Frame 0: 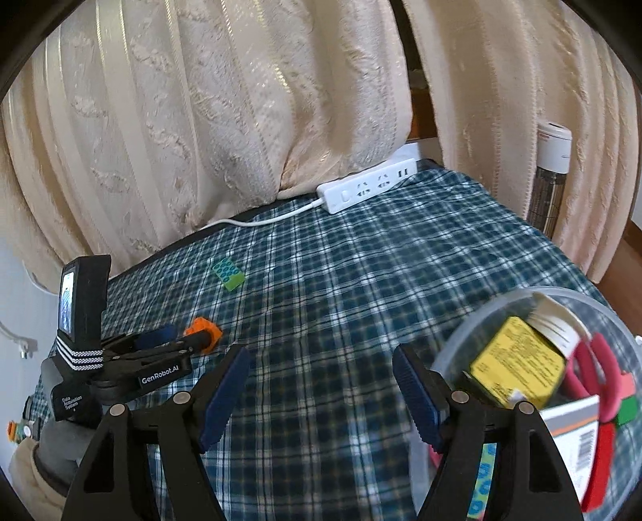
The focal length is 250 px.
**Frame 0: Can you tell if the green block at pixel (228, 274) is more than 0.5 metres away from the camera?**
No.

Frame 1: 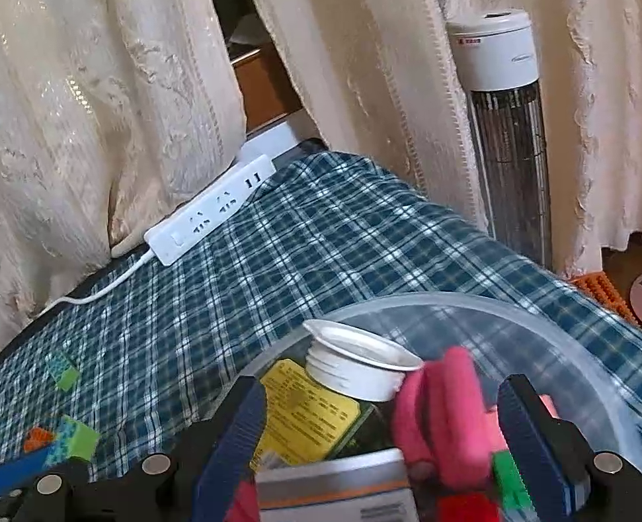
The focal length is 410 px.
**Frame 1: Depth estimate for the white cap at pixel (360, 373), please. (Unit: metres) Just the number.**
0.186

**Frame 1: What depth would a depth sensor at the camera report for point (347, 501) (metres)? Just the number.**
0.140

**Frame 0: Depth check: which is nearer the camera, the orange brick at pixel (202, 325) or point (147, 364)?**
point (147, 364)

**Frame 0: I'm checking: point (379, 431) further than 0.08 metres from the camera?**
Yes.

